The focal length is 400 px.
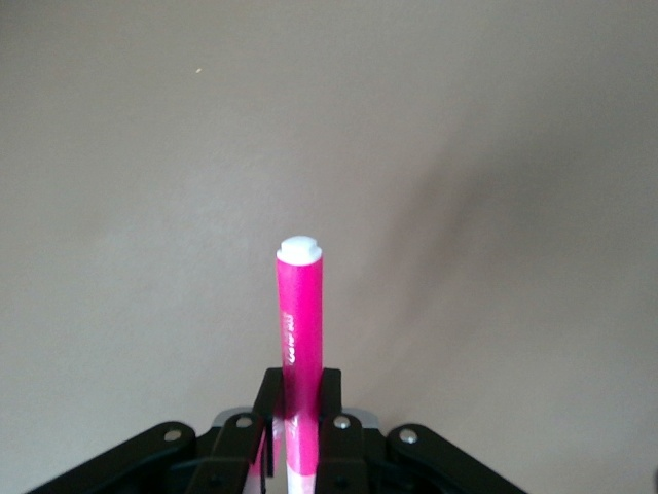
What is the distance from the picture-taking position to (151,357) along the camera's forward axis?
0.41 m

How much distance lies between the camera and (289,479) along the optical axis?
163 millimetres

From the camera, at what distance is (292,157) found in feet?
1.21

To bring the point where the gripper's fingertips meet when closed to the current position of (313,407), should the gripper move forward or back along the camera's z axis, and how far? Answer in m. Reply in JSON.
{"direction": "back", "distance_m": 0.020}

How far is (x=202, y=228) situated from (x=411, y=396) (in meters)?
0.27

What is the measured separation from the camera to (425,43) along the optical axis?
1.147 feet

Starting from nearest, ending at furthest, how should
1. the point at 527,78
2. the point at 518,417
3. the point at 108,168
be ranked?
the point at 527,78 < the point at 108,168 < the point at 518,417

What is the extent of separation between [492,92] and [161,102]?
0.990ft

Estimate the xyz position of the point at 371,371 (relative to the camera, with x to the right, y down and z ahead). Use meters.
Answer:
(0.040, 0.123, 0.399)

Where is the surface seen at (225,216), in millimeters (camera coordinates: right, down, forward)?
(-101, -31, 381)

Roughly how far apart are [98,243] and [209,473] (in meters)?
0.36

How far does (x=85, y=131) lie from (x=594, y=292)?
19.98 inches

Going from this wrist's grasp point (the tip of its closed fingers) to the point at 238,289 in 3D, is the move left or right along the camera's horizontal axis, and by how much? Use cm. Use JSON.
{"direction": "left", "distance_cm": 8.1}

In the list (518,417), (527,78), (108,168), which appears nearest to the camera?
(527,78)

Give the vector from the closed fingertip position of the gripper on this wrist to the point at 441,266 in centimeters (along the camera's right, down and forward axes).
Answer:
(11.6, -4.3, 21.6)

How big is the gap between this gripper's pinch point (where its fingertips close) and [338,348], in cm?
23.7

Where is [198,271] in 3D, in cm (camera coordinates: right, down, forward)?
(-13.0, 2.2, 39.0)

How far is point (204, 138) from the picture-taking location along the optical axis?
1.215 feet

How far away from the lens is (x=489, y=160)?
1.190 ft

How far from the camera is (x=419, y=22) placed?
1.139 ft

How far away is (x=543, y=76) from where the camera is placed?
349 millimetres

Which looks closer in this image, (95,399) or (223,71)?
(223,71)

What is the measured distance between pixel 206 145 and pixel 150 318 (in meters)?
0.18

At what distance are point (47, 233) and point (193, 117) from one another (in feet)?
0.61

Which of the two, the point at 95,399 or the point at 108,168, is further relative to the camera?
the point at 95,399

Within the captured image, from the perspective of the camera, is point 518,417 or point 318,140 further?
point 518,417

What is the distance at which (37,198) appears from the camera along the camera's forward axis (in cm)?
38.3
